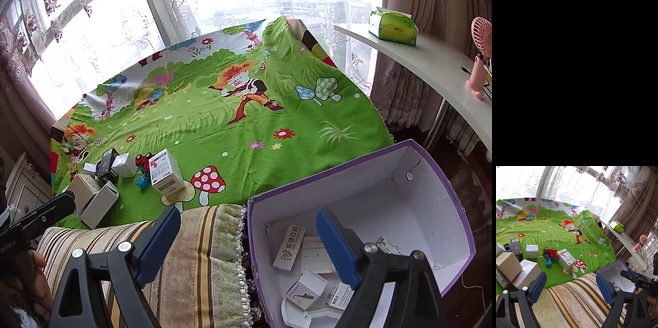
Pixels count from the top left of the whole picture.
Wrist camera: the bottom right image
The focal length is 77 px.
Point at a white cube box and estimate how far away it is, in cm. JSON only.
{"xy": [532, 251], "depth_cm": 23.6}
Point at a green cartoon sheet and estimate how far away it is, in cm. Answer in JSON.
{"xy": [553, 235], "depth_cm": 39.3}
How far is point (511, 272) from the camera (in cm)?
13.5
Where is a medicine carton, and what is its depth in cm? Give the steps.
Location: (566, 258)
Edge pixels: (558, 251), (572, 266)
Size in pixels = √((572 − 558)² + (266 − 251)²) = 21 px
Real size ≈ 7.5 cm
Distance from the camera = focal length × real size ÷ size in pixels = 77 × 7.5 ÷ 21 = 27.5 cm
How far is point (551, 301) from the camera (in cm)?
13.7
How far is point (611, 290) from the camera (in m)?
0.068
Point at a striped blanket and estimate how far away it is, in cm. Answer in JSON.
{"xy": [572, 300], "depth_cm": 14.6}
